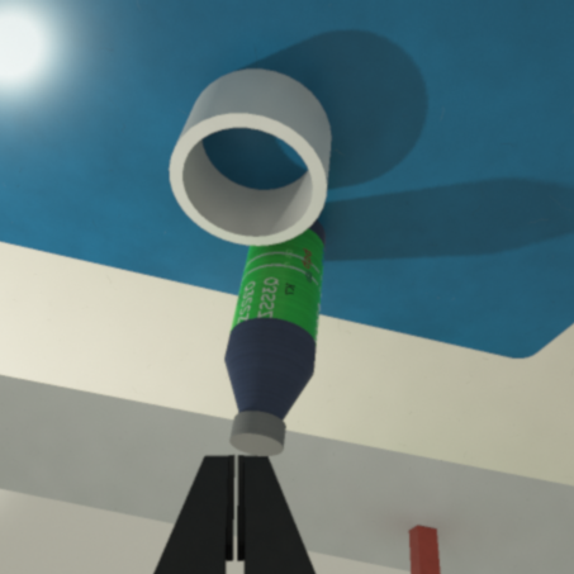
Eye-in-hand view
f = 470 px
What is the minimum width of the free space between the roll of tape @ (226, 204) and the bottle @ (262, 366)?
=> 1.0 centimeters
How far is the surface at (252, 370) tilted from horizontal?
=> 66°
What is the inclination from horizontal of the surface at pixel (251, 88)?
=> 90°
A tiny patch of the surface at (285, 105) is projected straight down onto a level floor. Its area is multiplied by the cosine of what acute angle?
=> 90°
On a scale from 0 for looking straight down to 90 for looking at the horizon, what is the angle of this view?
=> 49°
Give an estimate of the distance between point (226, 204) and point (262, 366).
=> 11.5 centimeters
